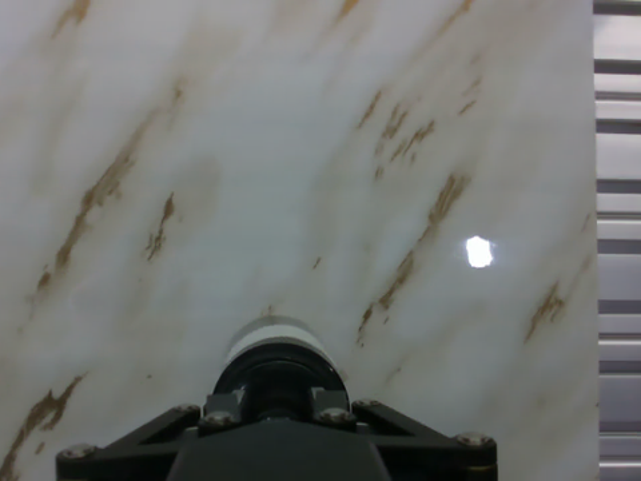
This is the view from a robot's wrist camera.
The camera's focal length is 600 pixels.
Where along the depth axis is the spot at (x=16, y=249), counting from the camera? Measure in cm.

about 36.8 centimetres

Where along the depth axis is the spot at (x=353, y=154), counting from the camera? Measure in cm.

about 39.1 centimetres

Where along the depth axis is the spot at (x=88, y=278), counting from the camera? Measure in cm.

about 37.2 centimetres

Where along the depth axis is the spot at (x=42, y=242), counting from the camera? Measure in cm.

about 37.0 centimetres

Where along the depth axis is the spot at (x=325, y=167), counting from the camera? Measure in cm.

about 38.9 centimetres

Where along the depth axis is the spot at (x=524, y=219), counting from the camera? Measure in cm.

about 40.1 centimetres

